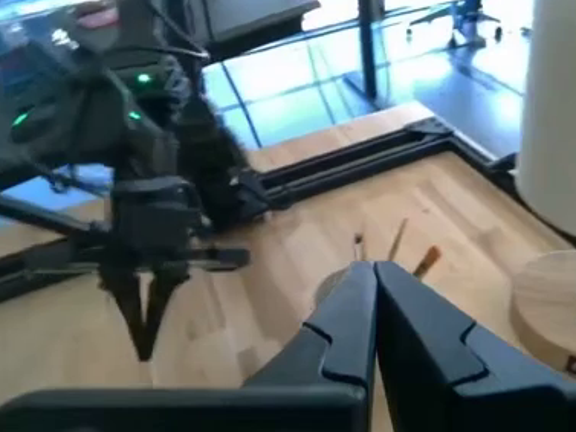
Of point (405, 406) and point (352, 173), the camera is farther from point (352, 173).
In the depth comparison of point (242, 81) and point (527, 217), the closer one is point (527, 217).
The camera sees point (500, 11) at a depth of 356.5 cm.
From the camera's viewpoint, the farther of point (382, 318) and point (158, 254) is point (158, 254).
